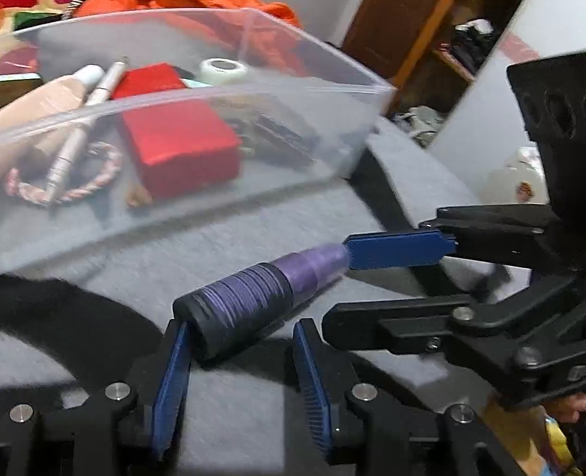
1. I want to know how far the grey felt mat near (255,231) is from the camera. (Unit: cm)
17.9
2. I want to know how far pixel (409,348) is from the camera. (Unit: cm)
9.9
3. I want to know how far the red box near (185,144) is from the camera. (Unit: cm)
13.2
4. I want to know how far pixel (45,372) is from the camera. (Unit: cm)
9.5
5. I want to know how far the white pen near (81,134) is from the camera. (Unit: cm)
9.5
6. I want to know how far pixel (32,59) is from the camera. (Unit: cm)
15.7
